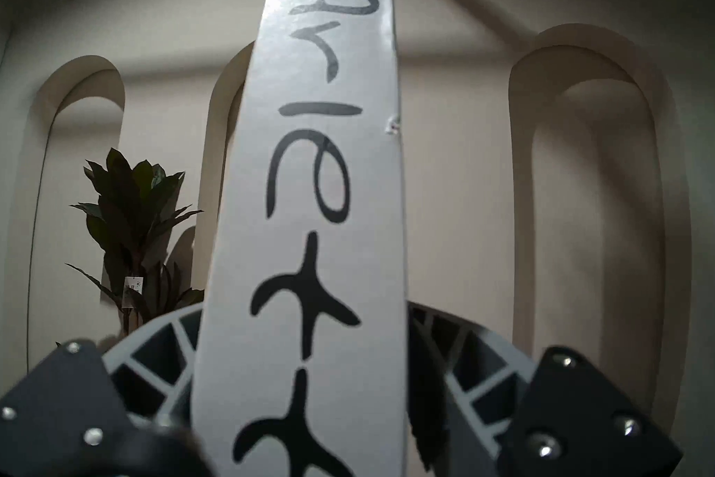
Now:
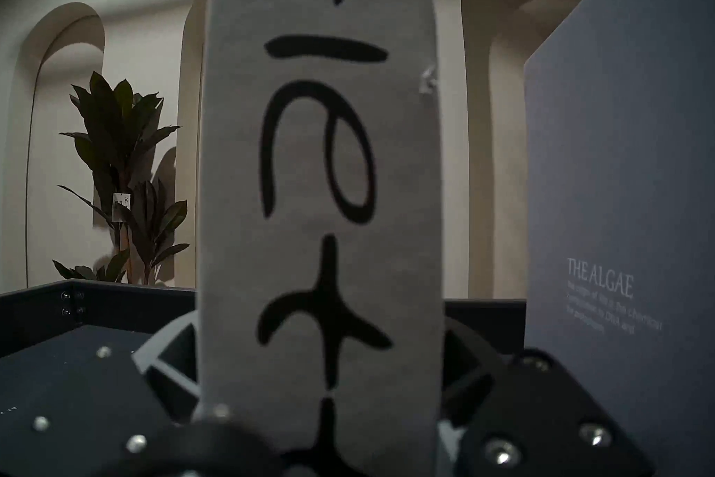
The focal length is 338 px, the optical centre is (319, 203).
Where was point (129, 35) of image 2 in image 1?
[151, 99]
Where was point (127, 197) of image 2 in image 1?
[139, 281]
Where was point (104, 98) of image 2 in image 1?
[121, 177]
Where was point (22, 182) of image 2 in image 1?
[28, 238]
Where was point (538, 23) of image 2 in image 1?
[584, 108]
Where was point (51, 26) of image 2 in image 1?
[68, 77]
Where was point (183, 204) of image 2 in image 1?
[199, 293]
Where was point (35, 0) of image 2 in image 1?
[53, 47]
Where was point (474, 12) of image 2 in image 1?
[517, 95]
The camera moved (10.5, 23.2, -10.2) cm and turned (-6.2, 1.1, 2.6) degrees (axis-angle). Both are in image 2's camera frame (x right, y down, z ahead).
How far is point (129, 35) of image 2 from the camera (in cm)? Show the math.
Match in image 1: (151, 99)
Lens distortion: too large to triangulate
Estimated depth ~ 162.2 cm
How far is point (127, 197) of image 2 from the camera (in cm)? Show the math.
Match in image 1: (139, 281)
Lens distortion: too large to triangulate
Estimated depth ~ 143.6 cm
